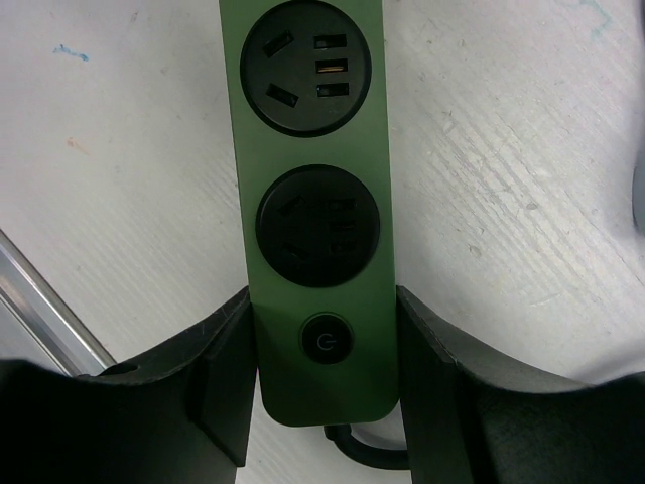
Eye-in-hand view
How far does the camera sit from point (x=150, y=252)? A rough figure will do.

About 17 centimetres.

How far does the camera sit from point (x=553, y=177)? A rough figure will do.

About 14 centimetres.

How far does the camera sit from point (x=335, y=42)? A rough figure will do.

About 11 centimetres.

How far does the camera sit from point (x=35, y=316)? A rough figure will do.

About 18 centimetres.

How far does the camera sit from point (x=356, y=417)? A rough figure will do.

About 13 centimetres.

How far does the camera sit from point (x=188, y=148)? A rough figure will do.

About 16 centimetres.

